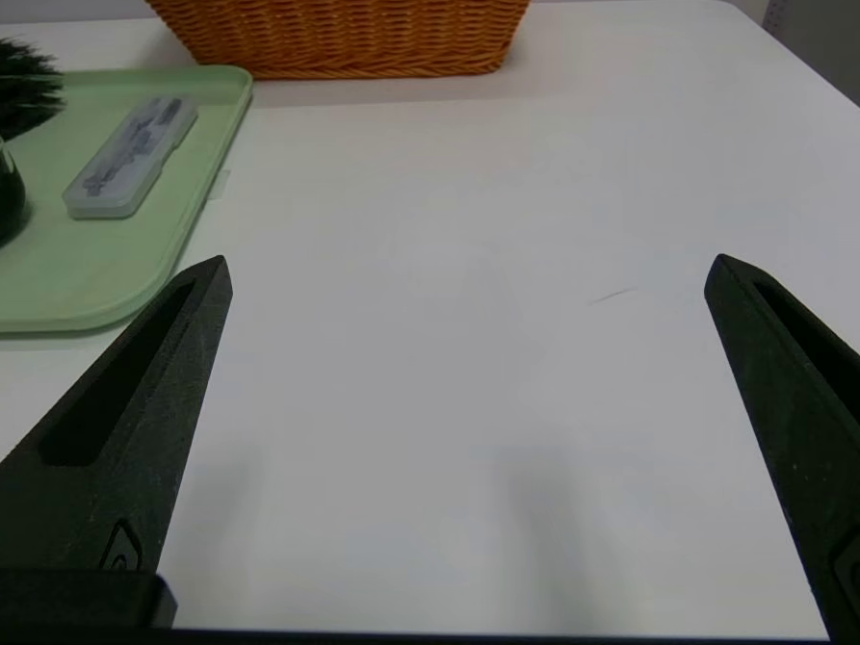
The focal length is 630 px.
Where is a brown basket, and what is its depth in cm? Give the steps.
Position in the image: (298, 15)
Opposite edges: (160, 15), (521, 15)
Size in the image = 521 - 160 = 361 px
Real size ≈ 23.7 cm
Distance = focal length · real size / size in the image = 630 · 23.7 / 361 = 41.4 cm
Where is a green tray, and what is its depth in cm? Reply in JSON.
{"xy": [71, 277], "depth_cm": 28.9}
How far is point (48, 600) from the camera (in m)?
0.056
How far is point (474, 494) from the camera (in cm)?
20.1
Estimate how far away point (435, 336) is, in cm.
25.3
